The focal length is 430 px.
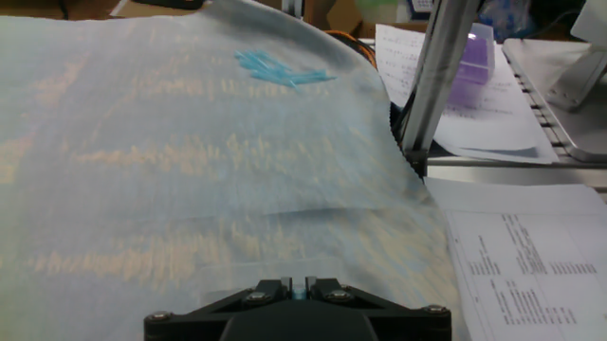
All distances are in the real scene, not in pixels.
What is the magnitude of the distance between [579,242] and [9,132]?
2.088ft

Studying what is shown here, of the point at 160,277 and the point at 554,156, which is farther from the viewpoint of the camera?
the point at 554,156

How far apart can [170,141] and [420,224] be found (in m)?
0.296

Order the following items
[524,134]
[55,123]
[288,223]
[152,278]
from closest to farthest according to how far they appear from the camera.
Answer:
1. [152,278]
2. [288,223]
3. [55,123]
4. [524,134]

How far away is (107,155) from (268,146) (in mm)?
179

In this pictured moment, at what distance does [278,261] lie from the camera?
402 millimetres

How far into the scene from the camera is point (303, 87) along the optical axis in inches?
23.23

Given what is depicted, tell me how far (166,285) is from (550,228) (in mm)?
391

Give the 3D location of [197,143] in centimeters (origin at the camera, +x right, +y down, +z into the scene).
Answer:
(-12.7, -2.7, 50.2)

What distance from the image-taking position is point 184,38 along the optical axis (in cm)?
65.2

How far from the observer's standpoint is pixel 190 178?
0.465m

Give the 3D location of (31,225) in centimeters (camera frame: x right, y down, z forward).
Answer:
(-26.2, 5.7, 41.0)

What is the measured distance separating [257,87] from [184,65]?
0.370 ft

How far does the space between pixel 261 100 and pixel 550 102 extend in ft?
1.321

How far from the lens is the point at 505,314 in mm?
384

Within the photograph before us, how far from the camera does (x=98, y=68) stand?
0.585m

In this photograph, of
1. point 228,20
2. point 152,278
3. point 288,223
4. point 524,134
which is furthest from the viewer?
point 228,20

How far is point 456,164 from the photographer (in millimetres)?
513

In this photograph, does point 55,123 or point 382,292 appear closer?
point 382,292

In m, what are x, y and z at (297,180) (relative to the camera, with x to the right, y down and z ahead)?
(-0.010, 0.015, 0.473)

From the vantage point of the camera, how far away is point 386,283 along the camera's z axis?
1.286 ft

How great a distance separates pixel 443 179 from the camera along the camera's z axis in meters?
0.491
